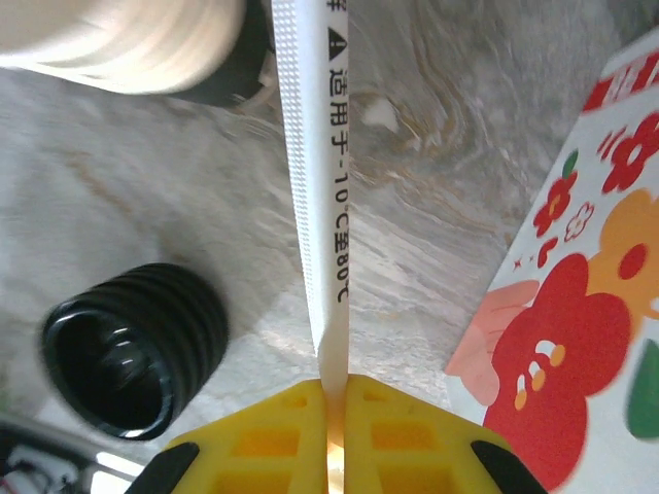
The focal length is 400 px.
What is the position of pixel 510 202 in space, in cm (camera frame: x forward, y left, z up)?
(24.2, -10.8, 2.7)

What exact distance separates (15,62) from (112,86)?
0.034 meters

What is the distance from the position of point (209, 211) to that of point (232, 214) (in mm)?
16

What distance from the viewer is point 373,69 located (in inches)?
9.59

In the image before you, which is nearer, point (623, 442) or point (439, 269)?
point (623, 442)

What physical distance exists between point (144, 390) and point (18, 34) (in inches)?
7.68

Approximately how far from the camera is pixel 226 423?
2.77 inches

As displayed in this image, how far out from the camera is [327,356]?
8.1cm

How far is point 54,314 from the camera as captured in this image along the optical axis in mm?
213

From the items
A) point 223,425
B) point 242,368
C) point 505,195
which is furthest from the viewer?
point 242,368

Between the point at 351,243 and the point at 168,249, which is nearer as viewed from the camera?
the point at 351,243

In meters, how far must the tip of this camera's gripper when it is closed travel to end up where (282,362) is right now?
0.196

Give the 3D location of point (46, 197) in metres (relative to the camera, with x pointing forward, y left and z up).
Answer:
(0.292, 0.208, 0.037)

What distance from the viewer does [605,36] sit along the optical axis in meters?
0.222

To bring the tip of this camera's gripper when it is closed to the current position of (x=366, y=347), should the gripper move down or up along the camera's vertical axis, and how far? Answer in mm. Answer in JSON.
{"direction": "down", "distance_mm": 31}

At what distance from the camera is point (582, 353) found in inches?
5.26

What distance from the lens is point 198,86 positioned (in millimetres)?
172

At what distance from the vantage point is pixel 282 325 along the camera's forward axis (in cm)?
27.7

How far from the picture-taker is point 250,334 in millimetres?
282

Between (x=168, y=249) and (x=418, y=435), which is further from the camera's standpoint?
(x=168, y=249)

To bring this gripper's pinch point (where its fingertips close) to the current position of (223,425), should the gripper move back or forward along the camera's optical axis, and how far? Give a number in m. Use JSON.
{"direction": "back", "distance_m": 0.024}

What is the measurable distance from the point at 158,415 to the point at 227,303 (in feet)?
0.272

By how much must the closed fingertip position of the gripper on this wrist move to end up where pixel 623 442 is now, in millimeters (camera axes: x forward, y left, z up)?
(10, -75, -15)

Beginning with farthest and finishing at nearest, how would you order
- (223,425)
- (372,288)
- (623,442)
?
(372,288), (623,442), (223,425)

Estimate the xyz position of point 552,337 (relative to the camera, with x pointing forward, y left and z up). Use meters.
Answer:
(0.156, -0.086, -0.035)

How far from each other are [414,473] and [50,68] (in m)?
0.142

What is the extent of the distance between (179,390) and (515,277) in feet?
0.623
